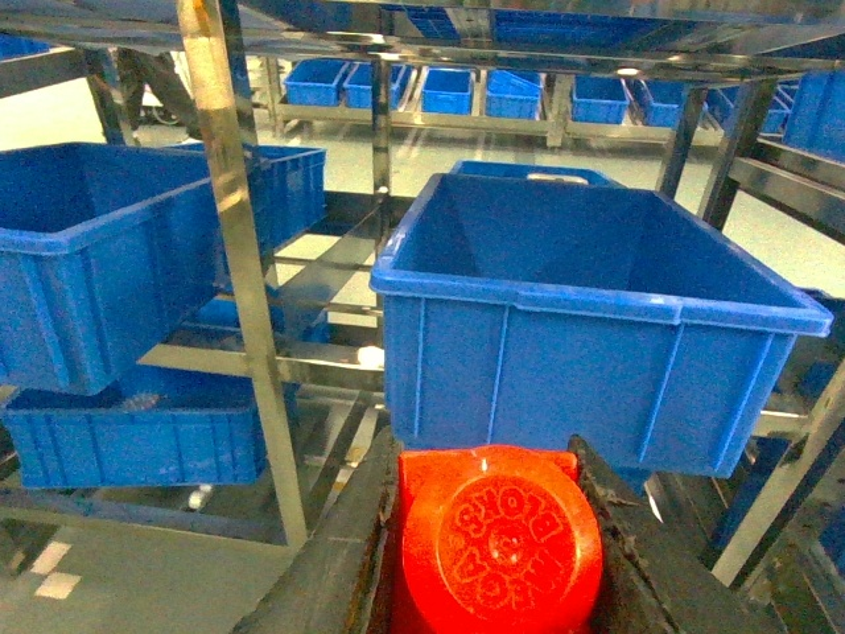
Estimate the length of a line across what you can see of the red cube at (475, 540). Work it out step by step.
Real span ≈ 2.8 cm
Opposite edges: (400, 540), (601, 540)
Span in the image = 601 − 400 = 201 px
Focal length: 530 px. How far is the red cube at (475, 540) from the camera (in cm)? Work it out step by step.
Distance = focal length × real span / span in the image = 530 × 2.8 / 201 = 7.4 cm
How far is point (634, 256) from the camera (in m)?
0.866
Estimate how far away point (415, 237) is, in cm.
55.4
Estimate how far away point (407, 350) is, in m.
0.454
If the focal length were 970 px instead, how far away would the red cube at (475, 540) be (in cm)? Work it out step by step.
Distance = focal length × real span / span in the image = 970 × 2.8 / 201 = 13.5 cm
